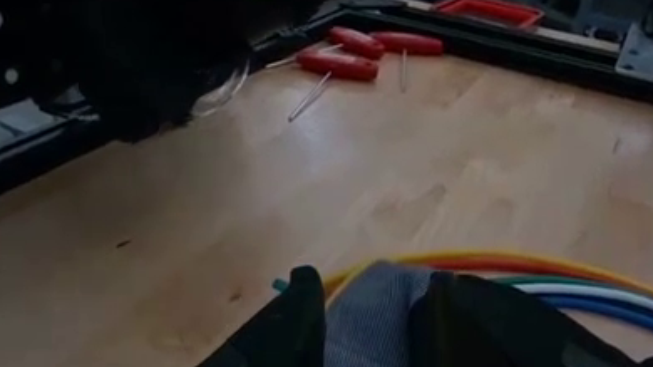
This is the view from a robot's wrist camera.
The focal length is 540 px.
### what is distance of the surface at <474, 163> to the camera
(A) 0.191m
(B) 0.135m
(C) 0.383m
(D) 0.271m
C

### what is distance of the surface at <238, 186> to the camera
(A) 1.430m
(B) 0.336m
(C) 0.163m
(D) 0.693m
B

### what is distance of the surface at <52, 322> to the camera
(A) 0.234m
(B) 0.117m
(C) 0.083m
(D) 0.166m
A

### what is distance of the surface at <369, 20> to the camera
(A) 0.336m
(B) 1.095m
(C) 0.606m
C

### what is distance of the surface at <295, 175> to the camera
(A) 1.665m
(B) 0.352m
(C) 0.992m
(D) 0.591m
B

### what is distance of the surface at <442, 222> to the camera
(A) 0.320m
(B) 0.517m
A

